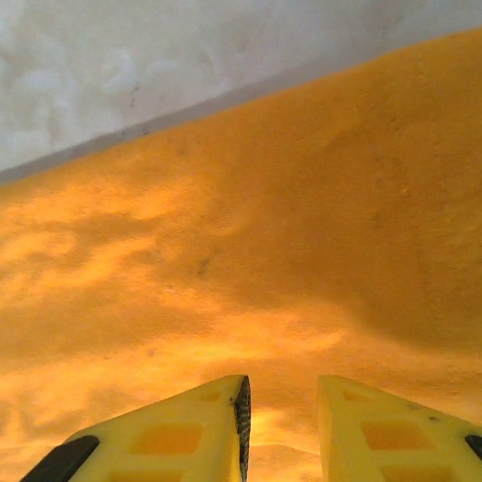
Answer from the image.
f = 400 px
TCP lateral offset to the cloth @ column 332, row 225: Right 13 millimetres
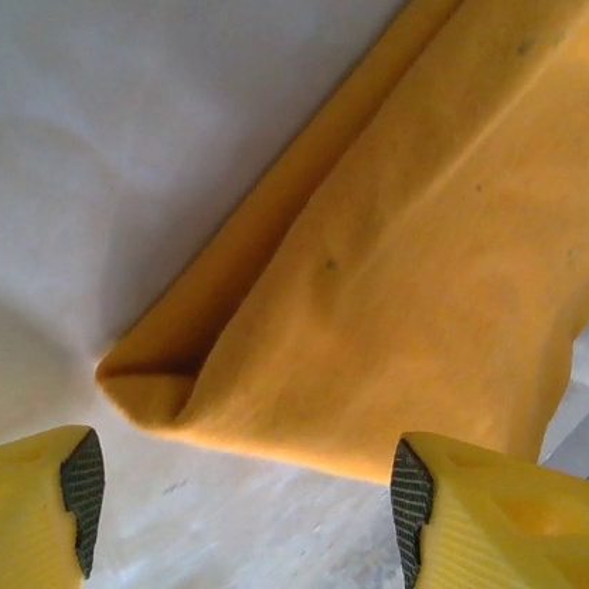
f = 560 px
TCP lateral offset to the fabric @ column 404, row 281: Right 36 millimetres
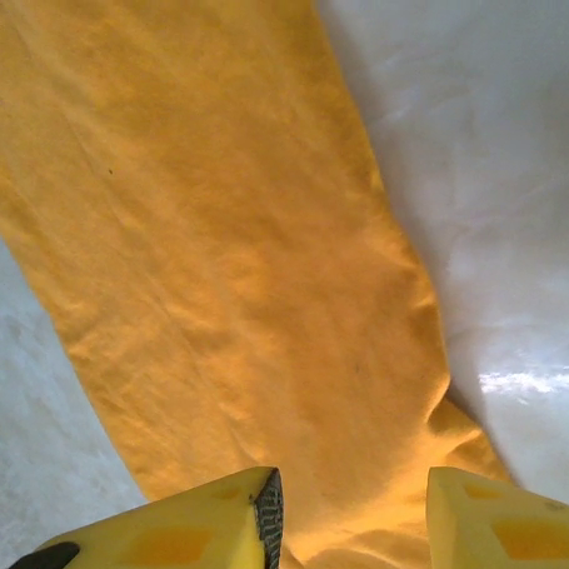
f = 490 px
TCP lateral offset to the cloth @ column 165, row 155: Left 63 millimetres
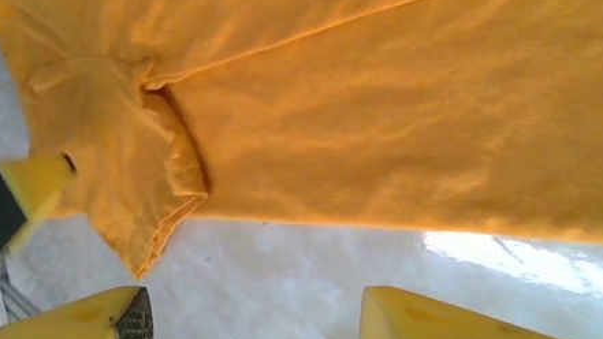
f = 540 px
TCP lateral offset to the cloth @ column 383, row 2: Right 48 millimetres
